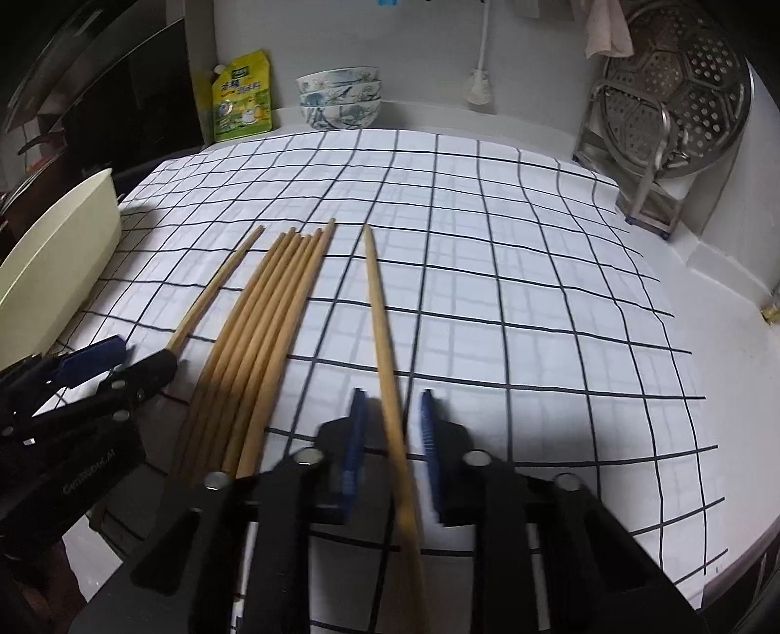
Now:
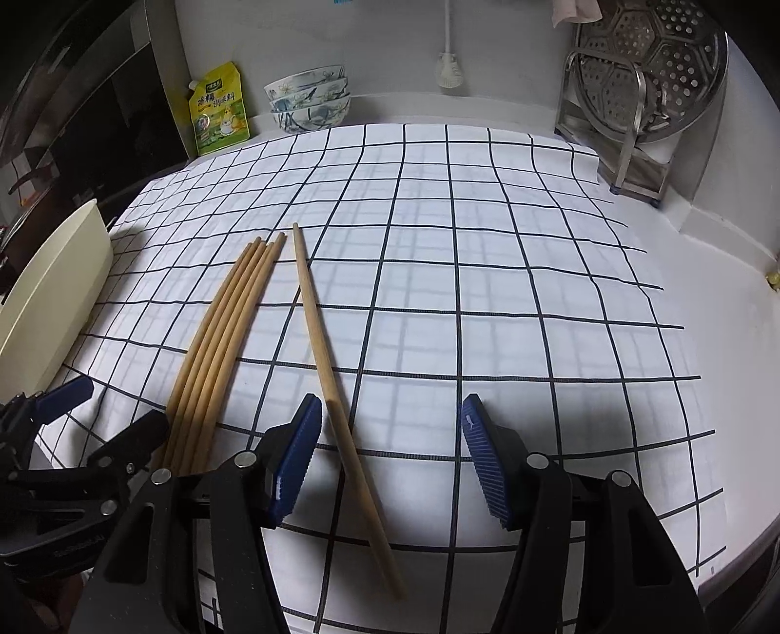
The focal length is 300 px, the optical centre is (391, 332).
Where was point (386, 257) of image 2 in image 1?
[429, 263]
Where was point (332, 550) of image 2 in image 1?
[385, 560]
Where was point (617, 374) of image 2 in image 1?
[639, 391]
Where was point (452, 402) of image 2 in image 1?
[502, 410]
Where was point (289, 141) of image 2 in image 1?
[317, 137]
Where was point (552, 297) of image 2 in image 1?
[583, 316]
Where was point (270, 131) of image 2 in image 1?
[294, 125]
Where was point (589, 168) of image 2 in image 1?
[608, 197]
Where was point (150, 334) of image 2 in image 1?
[163, 317]
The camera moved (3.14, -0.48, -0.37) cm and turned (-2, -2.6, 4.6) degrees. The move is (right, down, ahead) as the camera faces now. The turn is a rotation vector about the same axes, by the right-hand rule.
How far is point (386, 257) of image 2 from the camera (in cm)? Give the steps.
Same point in image 1: (429, 263)
Lens distortion: small
Corrected for the turn = (429, 263) rotated by (2, 2.6, -4.6) degrees = (437, 248)
Shift in x = 437 − 386 = 51 px
Pixels from centre = 437 − 391 = 46 px
Depth = (focal length × move right − pixels from centre × move ahead) / shift = (300 × 3.14 − 46 × (-0.37)) / 51 = (942 − (-17.02)) / 51 = 959.02 / 51 = 18.8 cm
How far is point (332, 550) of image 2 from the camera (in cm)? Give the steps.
Same point in image 1: (385, 560)
Lens distortion: too large to triangulate
Estimated depth ≈ 9.3 cm
